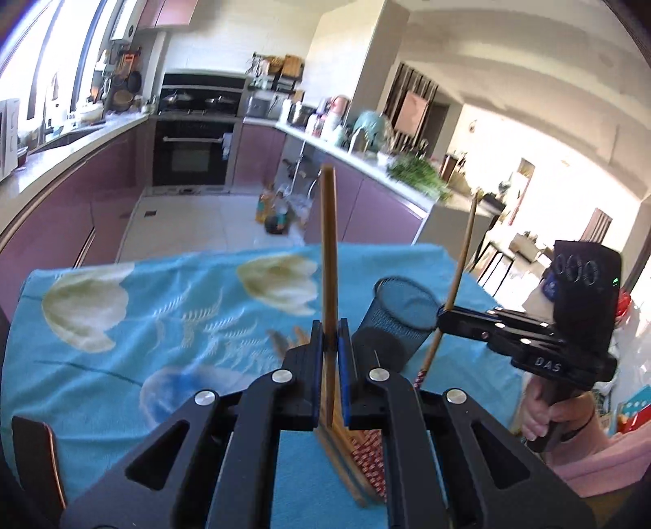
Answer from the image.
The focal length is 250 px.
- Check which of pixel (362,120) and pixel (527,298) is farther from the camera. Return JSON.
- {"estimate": "pixel (527,298)"}
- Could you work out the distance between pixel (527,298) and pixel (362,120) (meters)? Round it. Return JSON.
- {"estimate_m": 3.3}
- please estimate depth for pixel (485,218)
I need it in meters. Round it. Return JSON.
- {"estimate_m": 1.1}
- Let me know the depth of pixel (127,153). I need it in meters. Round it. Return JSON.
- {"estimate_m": 1.2}
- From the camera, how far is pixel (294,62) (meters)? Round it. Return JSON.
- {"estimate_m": 2.1}
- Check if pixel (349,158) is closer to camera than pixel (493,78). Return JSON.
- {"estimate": true}
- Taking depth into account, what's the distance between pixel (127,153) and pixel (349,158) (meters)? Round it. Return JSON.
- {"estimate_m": 1.5}
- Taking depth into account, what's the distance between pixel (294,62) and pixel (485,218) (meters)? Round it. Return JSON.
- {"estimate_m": 2.6}
